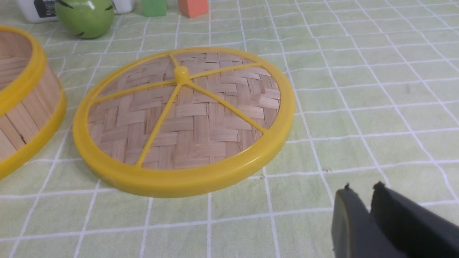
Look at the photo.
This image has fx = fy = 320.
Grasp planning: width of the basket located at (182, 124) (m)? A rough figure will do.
0.21
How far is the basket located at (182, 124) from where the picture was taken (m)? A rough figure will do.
0.30
